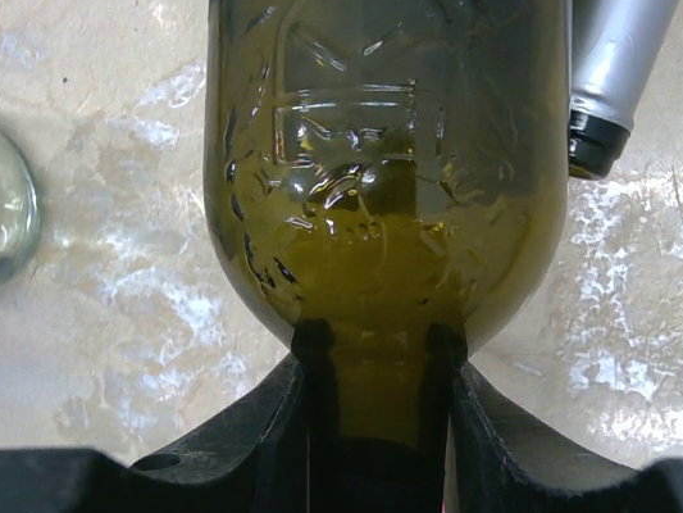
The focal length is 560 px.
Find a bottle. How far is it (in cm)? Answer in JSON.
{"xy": [391, 77], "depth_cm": 9.4}
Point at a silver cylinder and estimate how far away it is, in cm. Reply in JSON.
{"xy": [624, 4], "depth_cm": 12.9}
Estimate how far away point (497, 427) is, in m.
0.09
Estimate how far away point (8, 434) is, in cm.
25.3
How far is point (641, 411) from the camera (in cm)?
19.5
